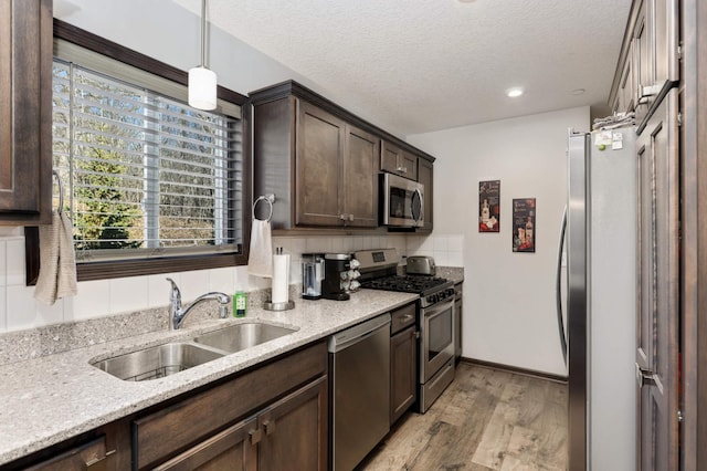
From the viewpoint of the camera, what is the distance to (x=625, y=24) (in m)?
1.96

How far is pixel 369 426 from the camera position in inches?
83.7

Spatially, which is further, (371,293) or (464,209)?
(464,209)

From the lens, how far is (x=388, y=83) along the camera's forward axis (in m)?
2.79

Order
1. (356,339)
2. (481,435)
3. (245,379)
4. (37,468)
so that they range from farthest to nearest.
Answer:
(481,435), (356,339), (245,379), (37,468)

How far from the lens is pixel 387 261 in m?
3.62

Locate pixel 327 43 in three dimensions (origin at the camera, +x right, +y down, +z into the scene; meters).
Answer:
(-0.16, -1.20, 2.22)

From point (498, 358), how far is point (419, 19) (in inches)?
127

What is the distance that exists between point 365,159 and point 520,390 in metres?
2.49

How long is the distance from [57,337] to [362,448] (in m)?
1.63

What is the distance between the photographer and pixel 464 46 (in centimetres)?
221

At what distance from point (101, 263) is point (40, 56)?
84 centimetres

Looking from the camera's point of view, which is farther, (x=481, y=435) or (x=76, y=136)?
(x=481, y=435)

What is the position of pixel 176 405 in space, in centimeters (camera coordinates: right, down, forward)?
(-56, 54, 112)

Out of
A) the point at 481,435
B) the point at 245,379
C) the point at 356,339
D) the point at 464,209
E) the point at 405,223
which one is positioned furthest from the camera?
the point at 464,209

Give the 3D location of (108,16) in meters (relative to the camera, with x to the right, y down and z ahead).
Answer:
(-1.08, -0.97, 1.56)

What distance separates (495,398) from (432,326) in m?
0.88

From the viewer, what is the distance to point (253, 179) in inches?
87.0

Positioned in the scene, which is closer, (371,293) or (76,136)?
(76,136)

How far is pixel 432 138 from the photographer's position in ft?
13.4

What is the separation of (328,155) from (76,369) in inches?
66.8

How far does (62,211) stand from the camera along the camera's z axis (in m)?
1.25

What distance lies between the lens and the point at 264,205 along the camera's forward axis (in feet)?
7.16
